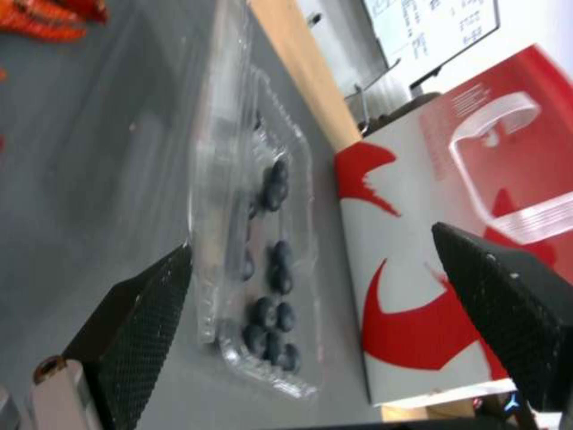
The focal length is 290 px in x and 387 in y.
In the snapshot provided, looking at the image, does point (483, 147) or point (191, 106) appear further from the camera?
point (483, 147)

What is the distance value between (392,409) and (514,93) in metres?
0.354

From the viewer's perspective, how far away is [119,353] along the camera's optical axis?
0.232ft

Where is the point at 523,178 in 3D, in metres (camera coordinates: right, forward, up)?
(0.259, 0.311, 0.031)

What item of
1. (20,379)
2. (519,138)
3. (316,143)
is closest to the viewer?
(20,379)

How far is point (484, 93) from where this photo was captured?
377 millimetres

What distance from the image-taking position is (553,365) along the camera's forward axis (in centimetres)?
6.7

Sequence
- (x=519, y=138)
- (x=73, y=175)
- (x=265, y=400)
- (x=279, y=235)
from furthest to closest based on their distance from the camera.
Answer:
(x=519, y=138) > (x=279, y=235) > (x=265, y=400) > (x=73, y=175)

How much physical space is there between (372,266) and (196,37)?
29.7 centimetres

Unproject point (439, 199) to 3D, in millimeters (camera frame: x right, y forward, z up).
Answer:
(194, 364, 16)

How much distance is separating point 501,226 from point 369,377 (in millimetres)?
198

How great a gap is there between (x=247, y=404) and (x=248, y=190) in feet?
0.419

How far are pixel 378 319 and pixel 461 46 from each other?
2.879 meters

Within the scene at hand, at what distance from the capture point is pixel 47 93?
0.133 meters

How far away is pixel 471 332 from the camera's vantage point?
1.029ft

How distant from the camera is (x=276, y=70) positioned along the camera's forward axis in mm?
396

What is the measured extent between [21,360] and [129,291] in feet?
0.180

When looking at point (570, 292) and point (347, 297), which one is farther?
point (347, 297)

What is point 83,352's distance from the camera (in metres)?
0.066

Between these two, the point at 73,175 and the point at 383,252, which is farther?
the point at 383,252

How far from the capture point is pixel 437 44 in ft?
8.292

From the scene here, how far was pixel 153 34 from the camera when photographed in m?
0.206

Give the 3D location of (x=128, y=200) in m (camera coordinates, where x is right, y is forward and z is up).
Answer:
(-0.083, 0.154, 0.007)
